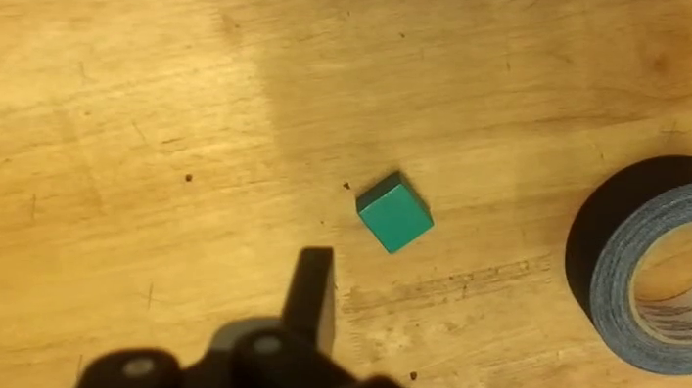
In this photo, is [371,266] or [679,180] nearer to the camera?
[679,180]

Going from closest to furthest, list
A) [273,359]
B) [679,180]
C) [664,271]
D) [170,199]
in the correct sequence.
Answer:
[273,359] → [679,180] → [170,199] → [664,271]

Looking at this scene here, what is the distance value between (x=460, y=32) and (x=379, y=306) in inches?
7.10

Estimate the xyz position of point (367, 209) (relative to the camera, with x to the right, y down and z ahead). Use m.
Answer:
(0.013, 0.009, 0.413)

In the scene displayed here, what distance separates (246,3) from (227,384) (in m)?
0.31

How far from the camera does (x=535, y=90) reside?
1.359 ft

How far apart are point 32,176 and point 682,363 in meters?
0.40

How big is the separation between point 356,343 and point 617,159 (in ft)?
0.67

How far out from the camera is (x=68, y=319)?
45.9 centimetres

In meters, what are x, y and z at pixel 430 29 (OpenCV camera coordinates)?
(0.048, -0.093, 0.400)

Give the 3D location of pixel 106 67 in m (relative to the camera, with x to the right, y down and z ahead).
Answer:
(-0.131, -0.070, 0.404)

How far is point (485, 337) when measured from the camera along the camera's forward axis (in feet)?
1.55

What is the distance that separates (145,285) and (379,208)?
0.509 ft

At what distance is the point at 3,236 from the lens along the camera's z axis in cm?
43.8

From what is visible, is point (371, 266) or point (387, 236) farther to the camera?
point (371, 266)

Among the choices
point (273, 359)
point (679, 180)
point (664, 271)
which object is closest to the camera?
point (273, 359)

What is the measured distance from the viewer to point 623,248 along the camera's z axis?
0.40 meters

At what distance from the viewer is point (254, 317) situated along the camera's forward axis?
463 mm

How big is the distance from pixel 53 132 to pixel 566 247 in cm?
31.4

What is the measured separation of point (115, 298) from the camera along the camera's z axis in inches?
17.91

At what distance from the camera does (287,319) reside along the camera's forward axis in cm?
12.9

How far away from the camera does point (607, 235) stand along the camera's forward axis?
1.319 ft

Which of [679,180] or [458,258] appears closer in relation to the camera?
[679,180]
